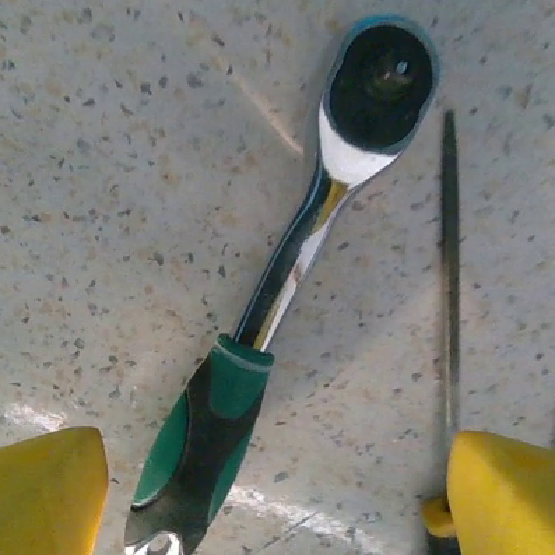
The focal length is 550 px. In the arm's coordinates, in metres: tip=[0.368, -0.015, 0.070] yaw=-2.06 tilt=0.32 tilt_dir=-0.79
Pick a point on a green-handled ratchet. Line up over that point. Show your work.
Green-handled ratchet: pixel (290, 260)
Spot straight below the gripper: (259, 366)
Offset right in the image ≈ 0.008 m
Offset up in the image ≈ 0.026 m
Image right, in the arm's axes = (cos(yaw), sin(yaw)) = (cos(-2.06), sin(-2.06)) = (-0.470, -0.883)
Image up, in the arm's axes = (-sin(yaw), cos(yaw)) = (0.883, -0.470)
Move = offset right × image right + offset up × image up = 0.008 × (-0.470, -0.883) + 0.026 × (0.883, -0.470) = (0.019, -0.019) m
New position = tip + move = (0.368, -0.015) + (0.019, -0.019) = (0.387, -0.034) m
Length of the move = √(0.019² + (-0.019)²) = 0.027 m
Already lined up (within 0.02 m)? 0.027 ≥ 0.02, so no
